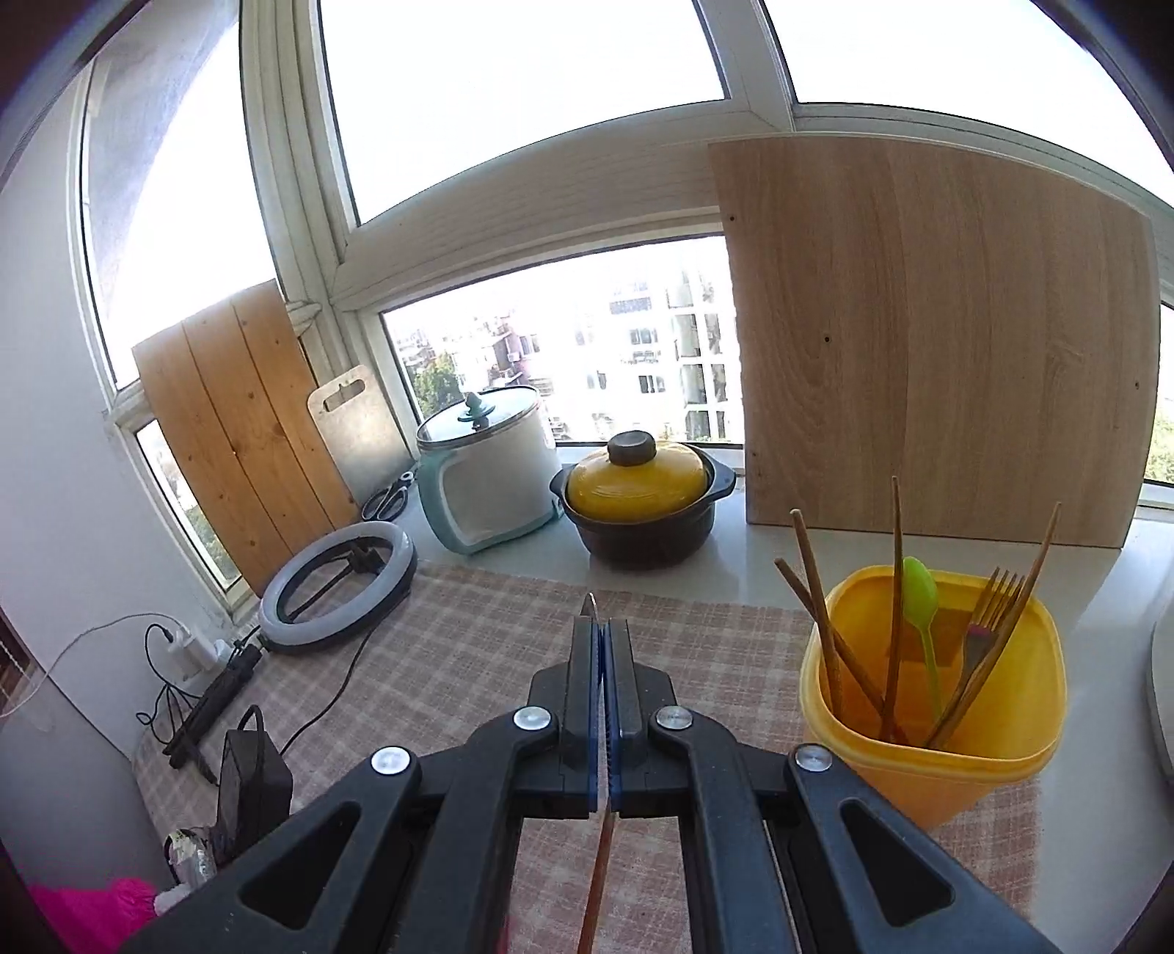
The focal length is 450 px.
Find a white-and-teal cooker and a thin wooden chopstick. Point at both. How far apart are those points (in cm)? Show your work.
White-and-teal cooker: at (492, 470), depth: about 51.1 cm
Thin wooden chopstick: at (596, 881), depth: about 21.7 cm
Offset across the image: about 30.6 cm
Depth offset = 51.1 - 21.7 = 29.4 cm
Distance = sqrt(offset across the image^2 + depth offset^2) = sqrt(30.6^2 + 29.4^2) = 42.4 cm
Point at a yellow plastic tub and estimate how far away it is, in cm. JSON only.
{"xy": [932, 734], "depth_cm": 18.7}
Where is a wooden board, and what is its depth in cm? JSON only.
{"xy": [940, 346], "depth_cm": 31.0}
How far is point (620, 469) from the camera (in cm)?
44.9
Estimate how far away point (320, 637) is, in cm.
43.9
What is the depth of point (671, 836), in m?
0.24
